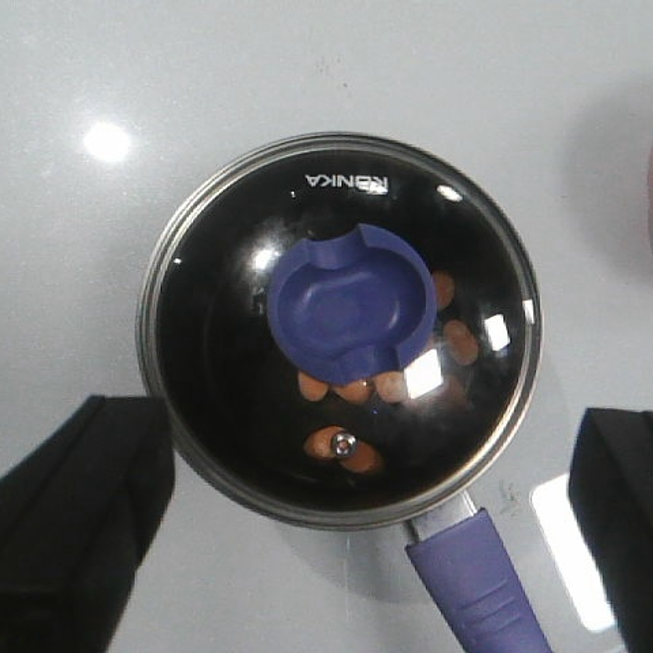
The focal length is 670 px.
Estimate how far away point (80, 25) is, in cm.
39.3
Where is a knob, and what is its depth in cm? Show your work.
Location: (351, 308)
Endpoints: (270, 327), (433, 283)
Span in the image = √((433 − 270)² + (327 − 283)²) = 169 px
Physical span ≈ 6.0 cm
Depth = focal length × physical span ÷ span in the image = 670 × 6.0 ÷ 169 = 23.8 cm
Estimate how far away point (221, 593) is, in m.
0.34
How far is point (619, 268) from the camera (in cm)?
38.8
